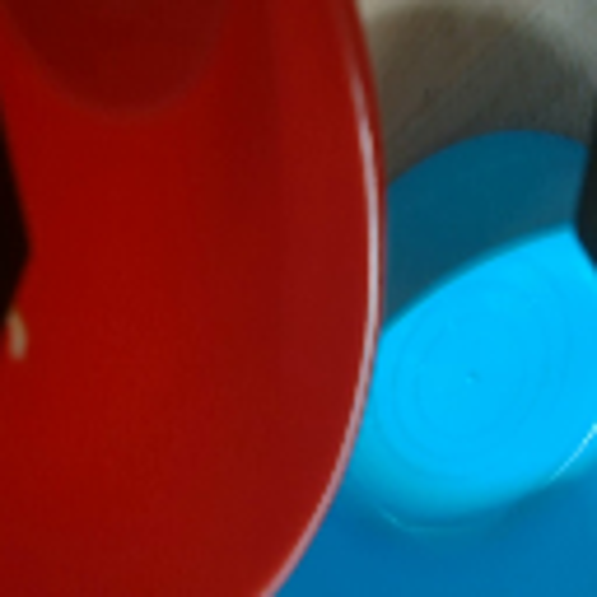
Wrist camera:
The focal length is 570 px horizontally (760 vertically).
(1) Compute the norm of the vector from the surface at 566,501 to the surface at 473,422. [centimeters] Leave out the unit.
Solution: 3.9
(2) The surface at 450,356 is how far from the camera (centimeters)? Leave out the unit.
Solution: 14.7
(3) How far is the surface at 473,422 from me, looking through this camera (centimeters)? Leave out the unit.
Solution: 15.7
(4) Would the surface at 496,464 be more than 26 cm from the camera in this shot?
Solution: no
